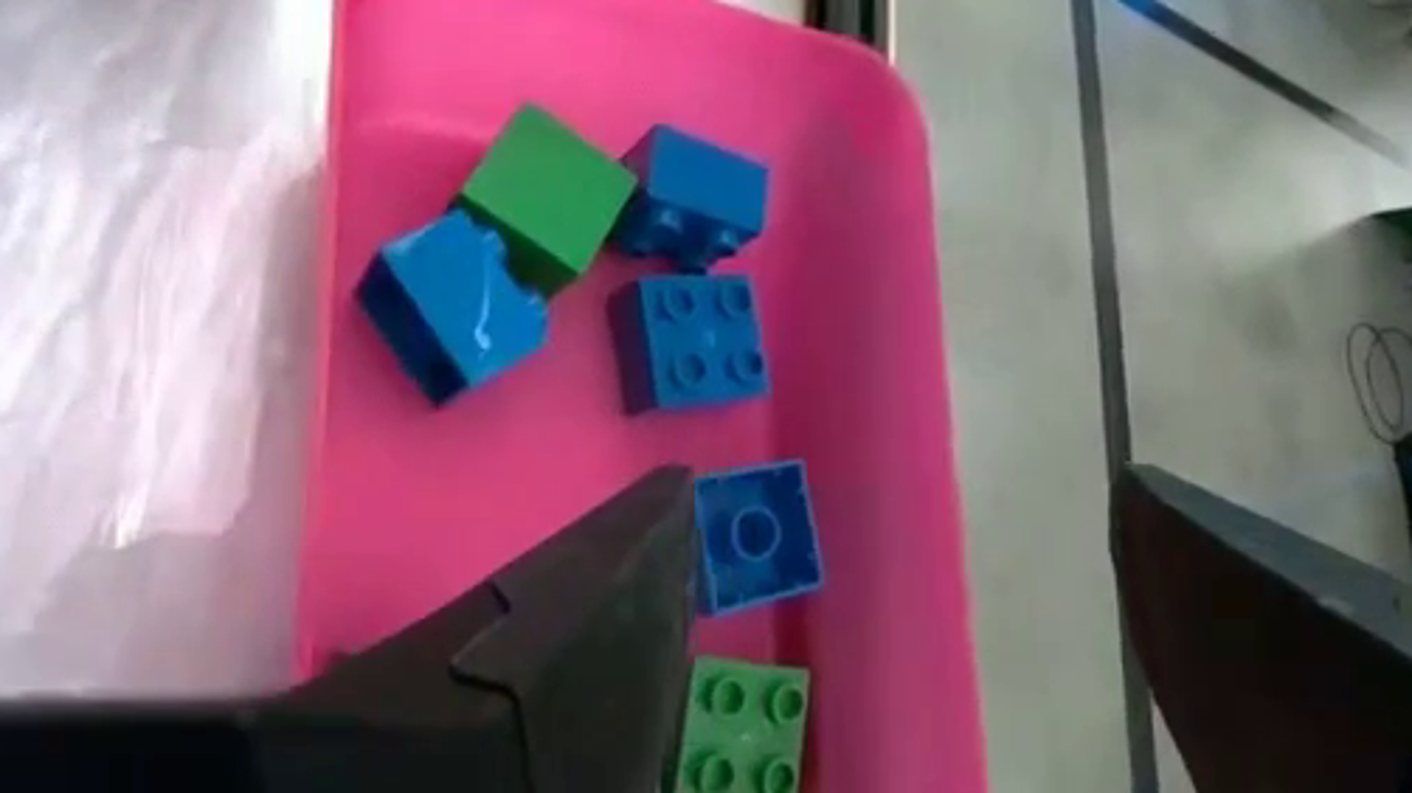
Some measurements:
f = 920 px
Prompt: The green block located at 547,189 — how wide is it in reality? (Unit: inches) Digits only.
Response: 1.2

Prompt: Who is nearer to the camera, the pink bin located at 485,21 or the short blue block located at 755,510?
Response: pink bin

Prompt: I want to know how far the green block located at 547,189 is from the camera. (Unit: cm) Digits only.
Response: 19.7

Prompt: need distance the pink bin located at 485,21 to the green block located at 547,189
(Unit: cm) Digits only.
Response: 3.6

